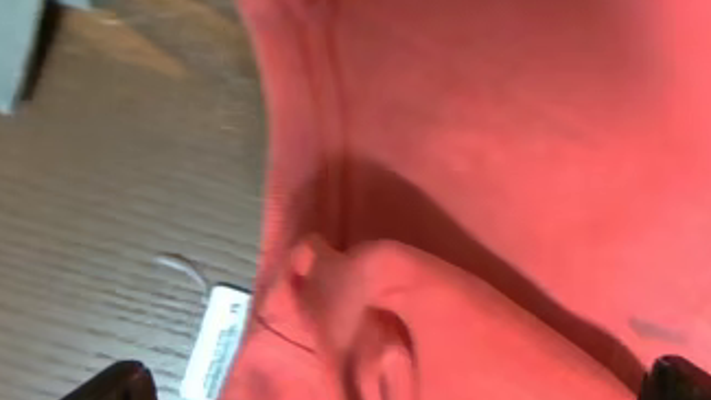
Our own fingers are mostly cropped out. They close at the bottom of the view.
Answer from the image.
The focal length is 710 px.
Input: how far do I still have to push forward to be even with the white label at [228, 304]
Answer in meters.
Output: Roughly 0.085 meters.
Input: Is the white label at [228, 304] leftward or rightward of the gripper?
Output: Left.
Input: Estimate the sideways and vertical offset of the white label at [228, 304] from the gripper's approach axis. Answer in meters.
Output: 0.047 meters left, then 0.053 meters down.
